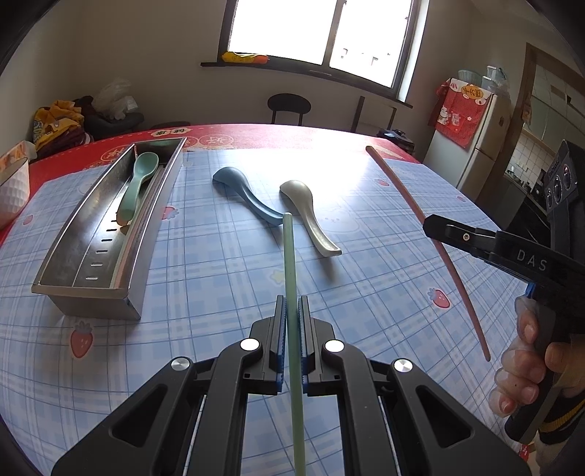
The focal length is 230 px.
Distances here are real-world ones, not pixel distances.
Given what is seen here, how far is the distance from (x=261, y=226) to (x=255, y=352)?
0.162m

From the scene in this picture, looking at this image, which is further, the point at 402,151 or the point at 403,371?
the point at 402,151

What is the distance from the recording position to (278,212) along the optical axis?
0.231 metres

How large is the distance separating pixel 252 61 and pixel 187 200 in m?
1.128

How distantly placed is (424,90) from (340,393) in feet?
6.985

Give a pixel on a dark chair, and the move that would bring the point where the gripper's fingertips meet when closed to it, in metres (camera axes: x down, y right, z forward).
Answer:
(289, 106), offset (-0.801, -0.008, 0.968)

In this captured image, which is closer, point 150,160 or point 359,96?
point 150,160

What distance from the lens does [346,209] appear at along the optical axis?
279 mm

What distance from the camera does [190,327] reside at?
136mm

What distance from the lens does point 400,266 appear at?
217mm

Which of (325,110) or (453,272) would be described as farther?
(325,110)

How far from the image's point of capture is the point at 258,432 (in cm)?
9.3

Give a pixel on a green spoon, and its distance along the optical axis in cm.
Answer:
[137, 187], 20.3 cm

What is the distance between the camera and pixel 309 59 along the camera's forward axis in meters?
1.100

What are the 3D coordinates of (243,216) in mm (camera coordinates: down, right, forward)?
(-29, -50, 235)

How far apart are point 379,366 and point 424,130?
2205 mm

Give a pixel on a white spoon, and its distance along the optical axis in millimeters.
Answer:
[311, 216], 241 millimeters

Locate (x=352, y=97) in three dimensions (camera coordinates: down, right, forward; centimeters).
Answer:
(-98.4, 41.7, 124.9)

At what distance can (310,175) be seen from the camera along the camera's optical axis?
340mm

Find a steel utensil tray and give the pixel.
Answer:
(55, 282)

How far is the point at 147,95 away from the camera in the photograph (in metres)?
0.806

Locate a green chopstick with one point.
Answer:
[291, 264]

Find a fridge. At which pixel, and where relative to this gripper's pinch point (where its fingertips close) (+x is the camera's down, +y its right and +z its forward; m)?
[472,147], offset (-0.765, 1.373, 1.039)
